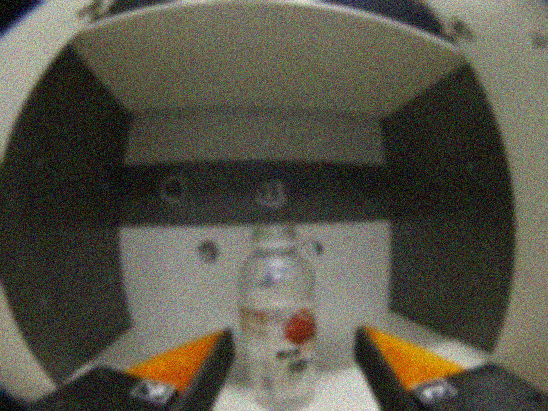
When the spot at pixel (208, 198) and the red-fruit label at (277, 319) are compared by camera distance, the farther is the spot at pixel (208, 198).
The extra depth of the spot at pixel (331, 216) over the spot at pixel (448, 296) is 144 millimetres.
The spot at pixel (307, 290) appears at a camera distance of 162 millimetres.
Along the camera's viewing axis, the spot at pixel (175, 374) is 85 millimetres out.
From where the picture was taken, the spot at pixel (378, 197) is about 408 millimetres away.
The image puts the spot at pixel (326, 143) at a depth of 404 millimetres.
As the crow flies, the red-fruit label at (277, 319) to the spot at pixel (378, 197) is 332 millimetres.
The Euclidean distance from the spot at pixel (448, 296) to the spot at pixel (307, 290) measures 235 millimetres.
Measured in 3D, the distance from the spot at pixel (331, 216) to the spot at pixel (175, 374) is 347 millimetres.
